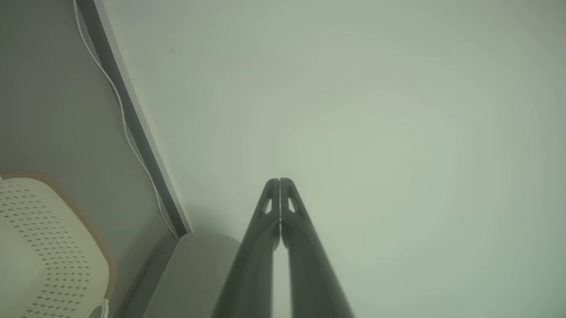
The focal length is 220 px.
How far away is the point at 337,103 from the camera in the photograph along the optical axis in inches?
24.30

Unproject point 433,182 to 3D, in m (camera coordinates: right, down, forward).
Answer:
(0.513, 0.050, 0.733)

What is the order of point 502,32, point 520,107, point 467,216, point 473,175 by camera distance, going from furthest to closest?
point 467,216, point 473,175, point 520,107, point 502,32

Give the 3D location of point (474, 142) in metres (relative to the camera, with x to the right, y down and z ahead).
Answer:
(0.590, -0.080, 0.652)

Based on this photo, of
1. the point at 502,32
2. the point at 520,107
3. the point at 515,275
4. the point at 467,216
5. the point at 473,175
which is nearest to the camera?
the point at 502,32

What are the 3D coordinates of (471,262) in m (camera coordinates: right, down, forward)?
(0.828, 0.420, 0.921)

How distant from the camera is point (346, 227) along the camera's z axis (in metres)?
0.868

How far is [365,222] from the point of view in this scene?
84.8 cm

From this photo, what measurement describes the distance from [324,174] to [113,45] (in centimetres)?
71.9

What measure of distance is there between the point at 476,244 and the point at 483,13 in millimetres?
847

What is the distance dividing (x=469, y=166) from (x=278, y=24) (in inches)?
28.96

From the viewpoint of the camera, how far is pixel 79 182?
19.80 inches

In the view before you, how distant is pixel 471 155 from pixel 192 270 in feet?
3.104

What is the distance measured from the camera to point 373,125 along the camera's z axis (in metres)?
0.644

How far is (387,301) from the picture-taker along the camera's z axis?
112.6cm

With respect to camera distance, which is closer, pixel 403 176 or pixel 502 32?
pixel 502 32

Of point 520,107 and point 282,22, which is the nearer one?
point 282,22

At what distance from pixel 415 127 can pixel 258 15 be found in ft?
1.754

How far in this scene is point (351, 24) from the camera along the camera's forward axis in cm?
51.7

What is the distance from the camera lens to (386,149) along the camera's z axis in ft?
2.241

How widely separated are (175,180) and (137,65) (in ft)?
1.302

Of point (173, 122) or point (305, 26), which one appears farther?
point (173, 122)

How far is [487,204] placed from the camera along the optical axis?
757 millimetres
